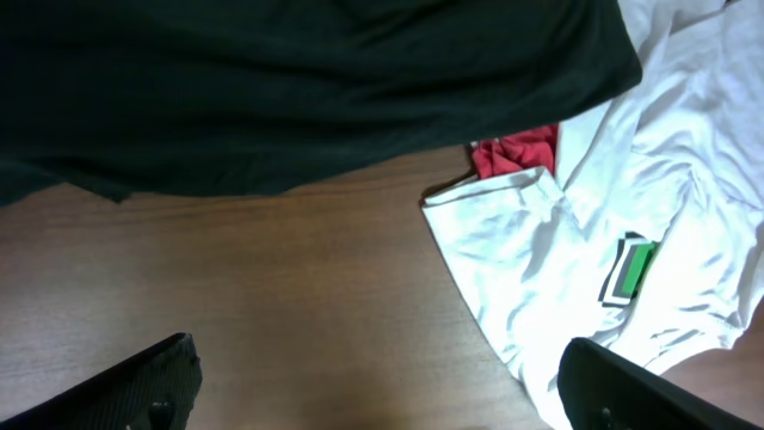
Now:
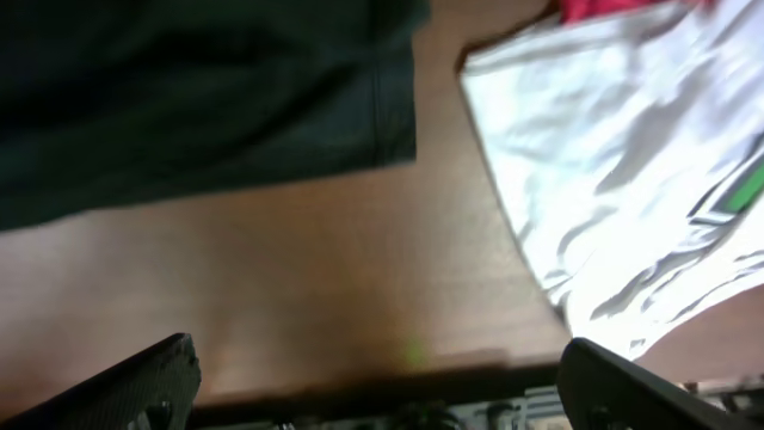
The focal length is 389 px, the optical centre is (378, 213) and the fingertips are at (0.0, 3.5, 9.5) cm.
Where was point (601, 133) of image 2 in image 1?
[514, 241]
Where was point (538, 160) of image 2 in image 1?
[479, 261]
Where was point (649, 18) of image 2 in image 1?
[525, 176]
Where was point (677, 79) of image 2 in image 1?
[549, 207]
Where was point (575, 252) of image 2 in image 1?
[520, 330]
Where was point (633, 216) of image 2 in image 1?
[552, 298]
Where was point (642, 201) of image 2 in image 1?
[554, 286]
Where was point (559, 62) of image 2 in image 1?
[480, 200]
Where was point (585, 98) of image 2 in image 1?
[500, 220]
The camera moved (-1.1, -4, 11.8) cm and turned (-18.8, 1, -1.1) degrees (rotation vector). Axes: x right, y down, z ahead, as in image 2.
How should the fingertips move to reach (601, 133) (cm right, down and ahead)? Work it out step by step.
In image 1: (514, 241)
Lens distortion: small
Without the rotation = (514, 241) rotated by (18.8, -1, 1.1) degrees = (511, 114)
Disparity in x = 511 - 601 = -90 px
Pixels from centre = 511 - 378 = 133 px
Depth = (focal length · move right - pixels from centre · move ahead) / disparity = (389 · (-1.1) - 133 · 11.8) / (-90) = (-427.9 - 1569.4) / (-90) = -1997.3 / (-90) = 22.2 cm
Right of the camera = (x - centre x) · depth / focal length = (601 - 378) · 22.2 / 389 = 12.7 cm
Down from the camera = (y - centre y) · depth / focal length = (133 - 213) · 22.2 / 389 = -4.6 cm
Offset = (right, down, depth) - fingertips = (12.7, -4.6, 22.2) - (0.0, 3.5, 9.5) = (12.7, -8.1, 12.7) cm
Is that point where the fingertips would close? no
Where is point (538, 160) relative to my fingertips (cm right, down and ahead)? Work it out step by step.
In image 1: (479, 261)
Lens distortion: small
Without the rotation = (479, 261) rotated by (18.8, -1, 1.1) degrees = (473, 134)
Disparity in x = 473 - 538 = -65 px
Pixels from centre = 473 - 378 = 95 px
Depth = (focal length · move right - pixels from centre · move ahead) / disparity = (389 · (-1.1) - 95 · 11.8) / (-65) = (-427.9 - 1121) / (-65) = -1548.9 / (-65) = 23.8 cm
Right of the camera = (x - centre x) · depth / focal length = (538 - 378) · 23.8 / 389 = 9.8 cm
Down from the camera = (y - centre y) · depth / focal length = (160 - 213) · 23.8 / 389 = -3.2 cm
Offset = (right, down, depth) - fingertips = (9.8, -3.2, 23.8) - (0.0, 3.5, 9.5) = (9.8, -6.7, 14.3) cm
Is that point where the fingertips would close? no
